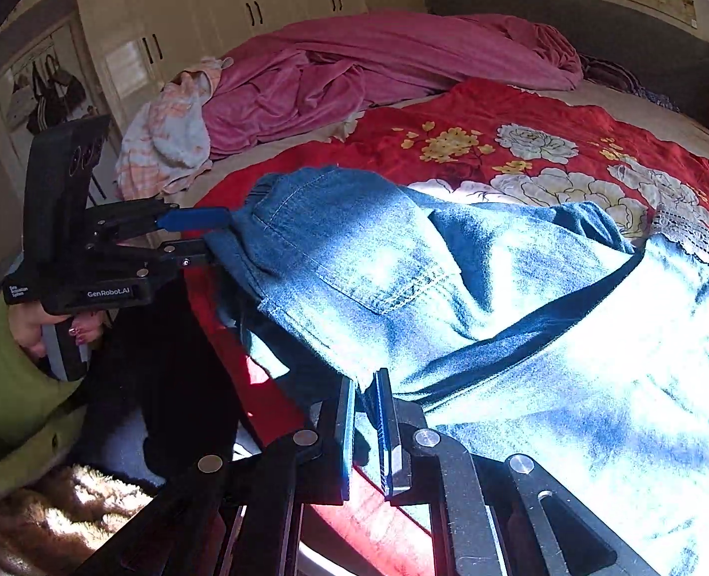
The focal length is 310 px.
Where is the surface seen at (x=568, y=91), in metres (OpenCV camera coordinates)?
(0.719, -0.690, 0.691)

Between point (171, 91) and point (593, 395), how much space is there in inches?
34.25

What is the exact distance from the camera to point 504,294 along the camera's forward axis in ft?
0.45

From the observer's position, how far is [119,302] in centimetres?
12.9

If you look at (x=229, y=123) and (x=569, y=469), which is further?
(x=229, y=123)

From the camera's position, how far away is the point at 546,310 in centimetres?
13.3

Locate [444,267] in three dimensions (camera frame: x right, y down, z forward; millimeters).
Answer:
(43, -10, 143)

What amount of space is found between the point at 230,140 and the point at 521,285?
2.052 feet

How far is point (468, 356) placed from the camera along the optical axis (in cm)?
13.1

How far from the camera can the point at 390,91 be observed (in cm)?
61.2

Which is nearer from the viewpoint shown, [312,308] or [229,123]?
[312,308]

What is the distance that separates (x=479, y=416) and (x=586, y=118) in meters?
0.60

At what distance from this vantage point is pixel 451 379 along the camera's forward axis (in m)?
0.13

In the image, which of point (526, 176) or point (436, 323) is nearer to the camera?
point (436, 323)

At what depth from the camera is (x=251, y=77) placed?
21.71 inches

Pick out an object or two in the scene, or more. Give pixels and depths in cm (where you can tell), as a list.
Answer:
- jeans (467,299): 13.8 cm
- lime-green sleeve (4,388)

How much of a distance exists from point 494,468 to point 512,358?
7.1 cm

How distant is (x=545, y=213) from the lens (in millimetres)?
169
